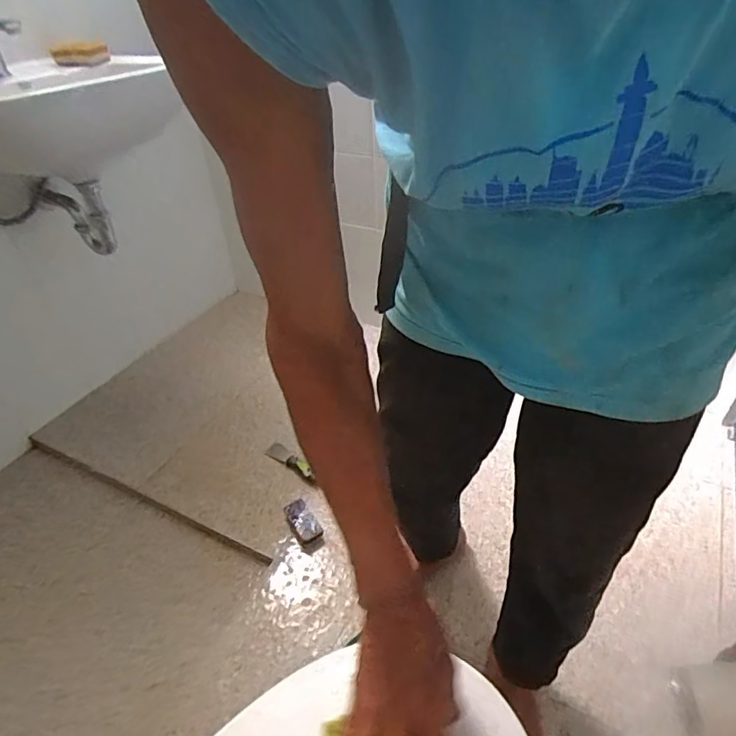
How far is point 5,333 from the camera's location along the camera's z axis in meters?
1.318

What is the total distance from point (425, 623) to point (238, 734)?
205 millimetres

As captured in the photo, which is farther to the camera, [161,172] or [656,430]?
[161,172]

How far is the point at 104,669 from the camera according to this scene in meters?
0.941

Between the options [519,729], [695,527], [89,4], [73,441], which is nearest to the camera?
[519,729]

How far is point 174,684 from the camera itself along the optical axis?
2.962ft

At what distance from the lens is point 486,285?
0.444 m

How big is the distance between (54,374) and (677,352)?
1553 mm

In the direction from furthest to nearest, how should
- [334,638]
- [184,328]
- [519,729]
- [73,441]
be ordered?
[184,328], [73,441], [334,638], [519,729]

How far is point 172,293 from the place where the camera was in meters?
1.635

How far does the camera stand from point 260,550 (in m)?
1.089

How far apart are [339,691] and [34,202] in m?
1.363

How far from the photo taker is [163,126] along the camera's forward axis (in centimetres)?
147.5

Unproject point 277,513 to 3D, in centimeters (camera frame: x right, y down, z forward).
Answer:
(-20.3, 32.6, 114.9)

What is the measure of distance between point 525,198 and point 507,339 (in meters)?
0.173

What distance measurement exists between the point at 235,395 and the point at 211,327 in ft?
1.617

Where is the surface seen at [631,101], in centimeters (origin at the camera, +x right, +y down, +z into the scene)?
(11.2, -11.3, 21.6)

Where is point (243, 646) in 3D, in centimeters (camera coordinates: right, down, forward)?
(-22.6, 50.9, 92.8)

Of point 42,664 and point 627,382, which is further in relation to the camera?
point 42,664

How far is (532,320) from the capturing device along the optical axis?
0.428m

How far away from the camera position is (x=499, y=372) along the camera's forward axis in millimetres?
467

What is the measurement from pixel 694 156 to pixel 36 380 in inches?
60.48

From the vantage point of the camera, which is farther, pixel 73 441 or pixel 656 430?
pixel 73 441
